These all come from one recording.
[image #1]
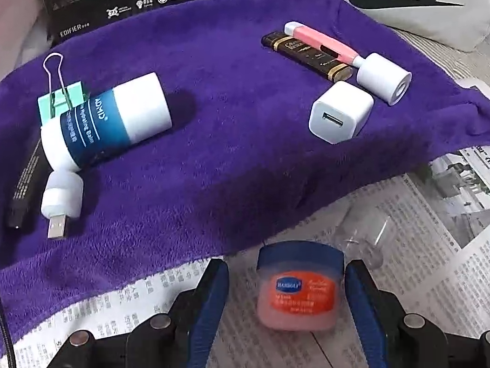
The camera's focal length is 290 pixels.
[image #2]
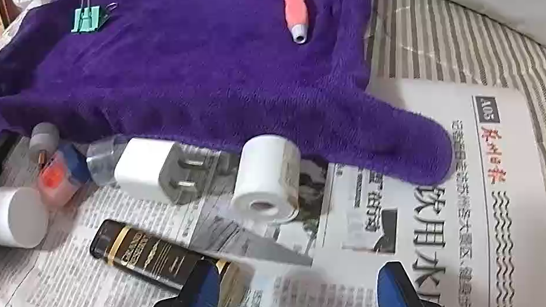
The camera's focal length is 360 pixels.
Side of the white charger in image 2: left.
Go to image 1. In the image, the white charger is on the right.
